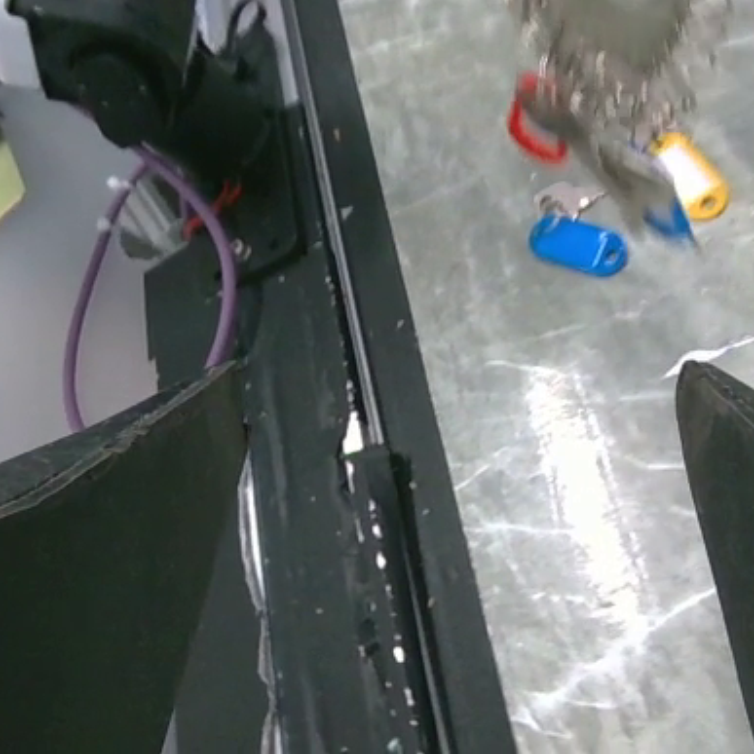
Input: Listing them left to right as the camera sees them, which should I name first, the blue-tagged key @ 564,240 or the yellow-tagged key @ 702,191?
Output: The blue-tagged key
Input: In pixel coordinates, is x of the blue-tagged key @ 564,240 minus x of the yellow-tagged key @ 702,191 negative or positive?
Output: Negative
